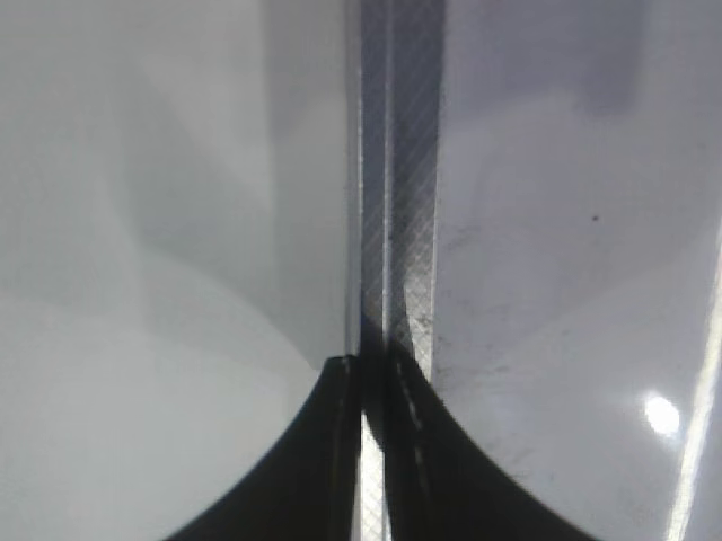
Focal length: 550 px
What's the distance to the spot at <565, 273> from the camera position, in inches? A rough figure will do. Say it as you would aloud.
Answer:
four inches
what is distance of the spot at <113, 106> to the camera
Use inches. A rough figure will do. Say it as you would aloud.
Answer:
four inches
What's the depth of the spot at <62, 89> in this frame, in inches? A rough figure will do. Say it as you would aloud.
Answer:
four inches
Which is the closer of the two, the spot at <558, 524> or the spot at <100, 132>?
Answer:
the spot at <558, 524>
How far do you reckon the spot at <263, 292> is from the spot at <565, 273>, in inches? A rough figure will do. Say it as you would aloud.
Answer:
two inches
